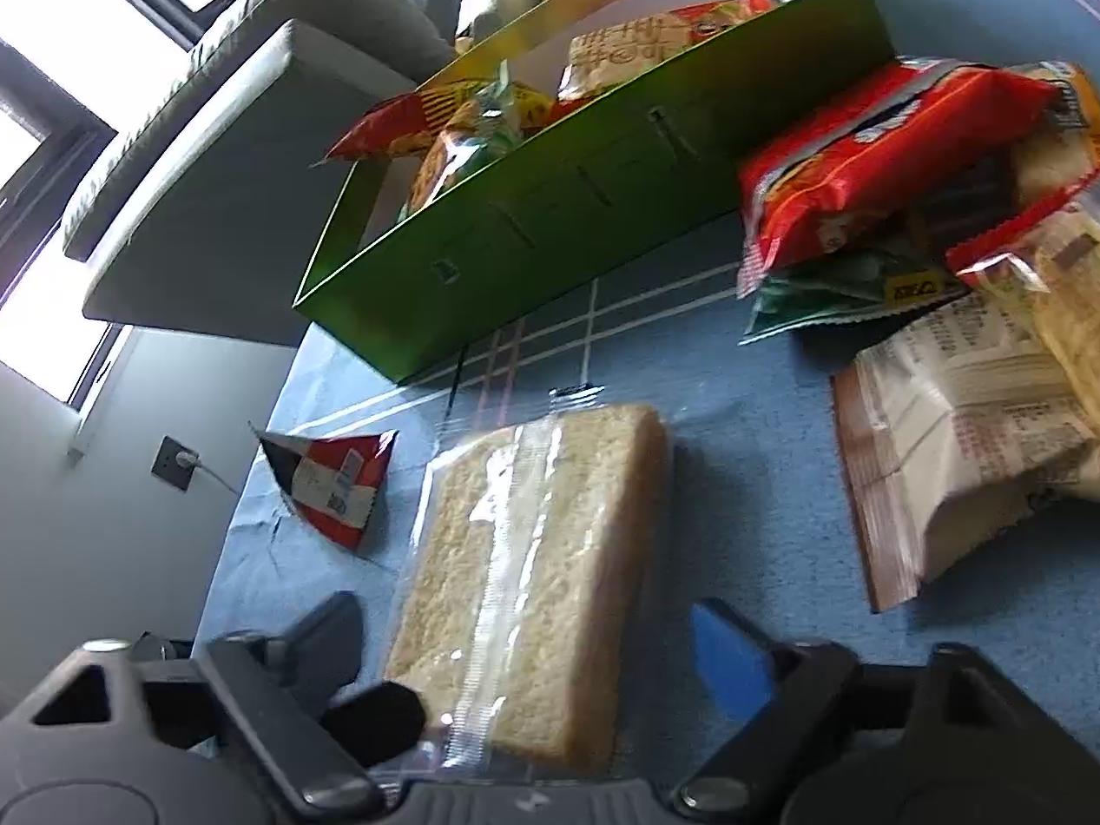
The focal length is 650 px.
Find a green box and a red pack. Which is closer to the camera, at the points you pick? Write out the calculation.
Green box: at (629, 173), depth ≈ 21.8 cm
Red pack: at (330, 478), depth ≈ 27.2 cm
Compare the depths: 21.8 < 27.2
Closer to the camera: green box
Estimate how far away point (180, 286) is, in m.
0.743
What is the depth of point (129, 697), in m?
0.068
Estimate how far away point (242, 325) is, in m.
0.907
